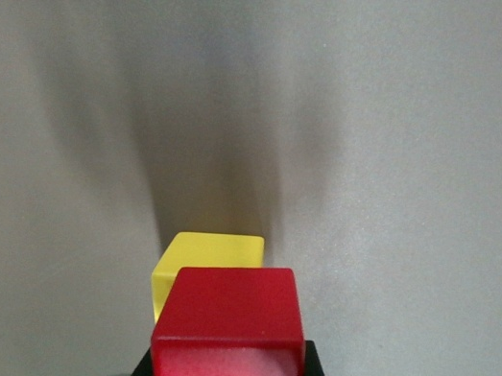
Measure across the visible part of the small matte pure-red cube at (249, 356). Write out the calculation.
Real size ≈ 4.9 cm
Edge pixels: (151, 355), (303, 357)
Size in pixels = sqrt((303 - 151)^2 + (357 - 355)^2) = 152 px
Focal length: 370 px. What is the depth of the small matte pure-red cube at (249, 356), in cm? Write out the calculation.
Distance from the camera = focal length * real size / size in pixels = 370 * 4.9 / 152 = 11.9 cm
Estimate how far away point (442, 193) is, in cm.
19.5
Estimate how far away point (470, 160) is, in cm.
18.7
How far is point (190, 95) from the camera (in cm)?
18.5
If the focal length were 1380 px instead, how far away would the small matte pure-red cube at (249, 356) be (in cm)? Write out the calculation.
Distance from the camera = focal length * real size / size in pixels = 1380 * 4.9 / 152 = 44.5 cm
